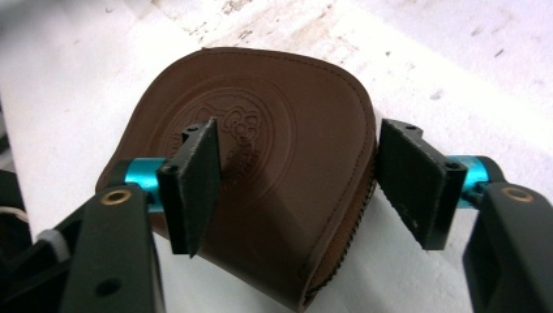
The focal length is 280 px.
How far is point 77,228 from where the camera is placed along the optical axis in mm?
63

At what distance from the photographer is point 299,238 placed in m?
0.081

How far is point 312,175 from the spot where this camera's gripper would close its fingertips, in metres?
0.026

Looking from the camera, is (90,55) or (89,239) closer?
(89,239)

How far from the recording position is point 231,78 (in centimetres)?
10.8

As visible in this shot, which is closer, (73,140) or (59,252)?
(59,252)

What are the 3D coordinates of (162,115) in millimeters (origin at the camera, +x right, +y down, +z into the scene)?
(-45, -16, 113)

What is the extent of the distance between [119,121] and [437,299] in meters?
0.178

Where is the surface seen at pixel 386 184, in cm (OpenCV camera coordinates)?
(3.5, 0.9, 9.1)

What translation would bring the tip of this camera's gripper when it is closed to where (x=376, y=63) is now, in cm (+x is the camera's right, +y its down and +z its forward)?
(3.9, -5.1, 2.1)

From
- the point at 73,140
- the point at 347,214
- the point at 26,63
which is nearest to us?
the point at 347,214

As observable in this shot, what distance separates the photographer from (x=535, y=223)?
56 millimetres

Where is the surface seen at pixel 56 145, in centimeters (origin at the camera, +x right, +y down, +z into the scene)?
(-13.8, -0.7, 17.7)

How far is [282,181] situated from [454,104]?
3.19 inches

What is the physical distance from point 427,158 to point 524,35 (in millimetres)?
96

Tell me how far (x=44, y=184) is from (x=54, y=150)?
23 millimetres

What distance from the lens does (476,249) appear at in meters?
0.064

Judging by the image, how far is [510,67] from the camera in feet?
0.377

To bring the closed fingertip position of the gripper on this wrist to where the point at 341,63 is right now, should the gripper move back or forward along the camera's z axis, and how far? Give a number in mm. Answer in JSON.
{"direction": "forward", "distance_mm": 27}

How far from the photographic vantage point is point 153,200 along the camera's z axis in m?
0.075

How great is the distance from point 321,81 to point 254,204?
0.155 ft

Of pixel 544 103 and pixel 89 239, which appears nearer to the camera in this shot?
pixel 89 239

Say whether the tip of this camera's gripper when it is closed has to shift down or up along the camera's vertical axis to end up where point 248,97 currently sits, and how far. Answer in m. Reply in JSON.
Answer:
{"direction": "up", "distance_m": 0.028}

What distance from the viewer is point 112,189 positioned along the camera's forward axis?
67mm

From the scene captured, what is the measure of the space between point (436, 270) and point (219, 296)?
0.079 m

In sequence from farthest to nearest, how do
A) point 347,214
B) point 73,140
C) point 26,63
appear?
point 26,63, point 73,140, point 347,214

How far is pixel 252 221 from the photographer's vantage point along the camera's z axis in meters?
0.087
